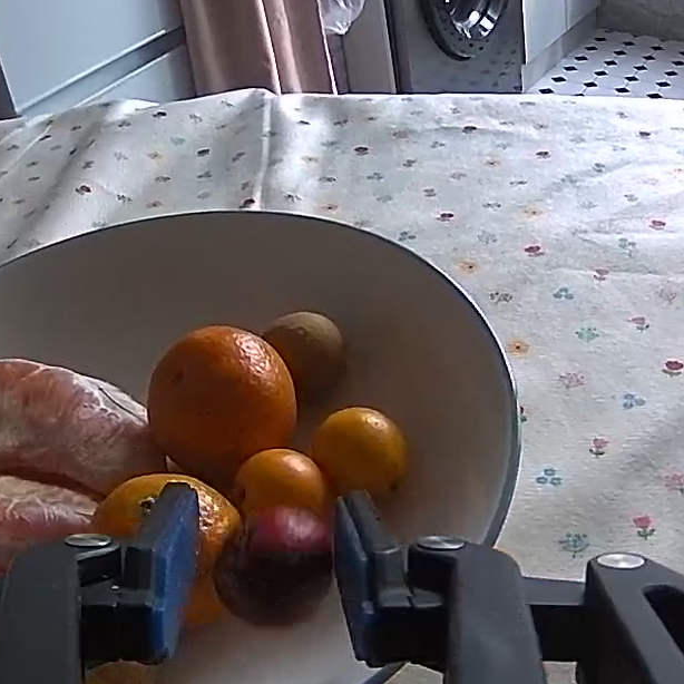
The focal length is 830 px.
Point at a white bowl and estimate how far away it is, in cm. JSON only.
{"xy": [417, 285], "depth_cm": 24.1}
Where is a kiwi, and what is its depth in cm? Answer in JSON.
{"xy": [306, 341], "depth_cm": 24.1}
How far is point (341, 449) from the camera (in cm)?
20.8
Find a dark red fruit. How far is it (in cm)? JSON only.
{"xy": [276, 560], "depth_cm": 12.6}
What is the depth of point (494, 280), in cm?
29.7
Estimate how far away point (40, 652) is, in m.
0.070
